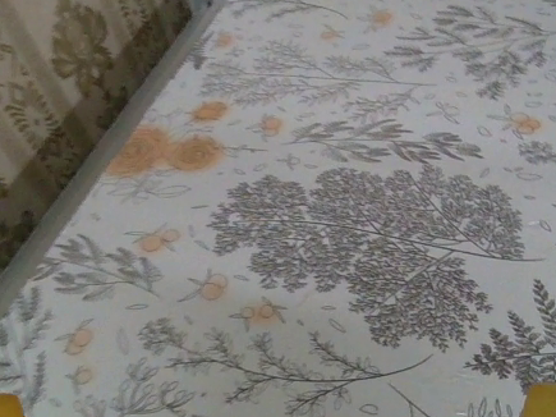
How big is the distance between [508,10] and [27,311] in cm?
36.4

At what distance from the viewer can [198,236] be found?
0.880 ft

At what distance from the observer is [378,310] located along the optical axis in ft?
0.740

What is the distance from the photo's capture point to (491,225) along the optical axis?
9.70 inches

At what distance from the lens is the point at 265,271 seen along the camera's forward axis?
0.248 meters

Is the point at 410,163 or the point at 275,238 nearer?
the point at 275,238

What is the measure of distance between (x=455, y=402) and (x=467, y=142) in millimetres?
148

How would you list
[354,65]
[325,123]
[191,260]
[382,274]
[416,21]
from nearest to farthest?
[382,274], [191,260], [325,123], [354,65], [416,21]

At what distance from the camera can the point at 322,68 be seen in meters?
0.347

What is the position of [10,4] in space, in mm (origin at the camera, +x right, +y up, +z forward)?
(-168, 128, 312)

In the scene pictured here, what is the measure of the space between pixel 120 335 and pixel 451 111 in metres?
0.225

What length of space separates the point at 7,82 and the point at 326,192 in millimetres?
218

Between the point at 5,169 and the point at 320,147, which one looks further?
the point at 5,169

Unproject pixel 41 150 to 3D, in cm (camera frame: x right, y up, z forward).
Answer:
(-16.9, 4.2, 35.3)

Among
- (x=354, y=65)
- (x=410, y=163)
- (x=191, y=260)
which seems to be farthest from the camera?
(x=354, y=65)

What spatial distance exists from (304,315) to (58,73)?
0.259 meters

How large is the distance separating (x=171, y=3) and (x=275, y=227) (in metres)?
0.310

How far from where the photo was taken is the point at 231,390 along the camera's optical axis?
0.691ft

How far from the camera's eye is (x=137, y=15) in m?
0.432

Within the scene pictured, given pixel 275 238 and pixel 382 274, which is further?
pixel 275 238

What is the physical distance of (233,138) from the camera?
31.4 cm

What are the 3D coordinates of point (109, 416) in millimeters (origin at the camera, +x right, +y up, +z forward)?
(-74, -91, 211)

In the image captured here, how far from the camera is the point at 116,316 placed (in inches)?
9.55
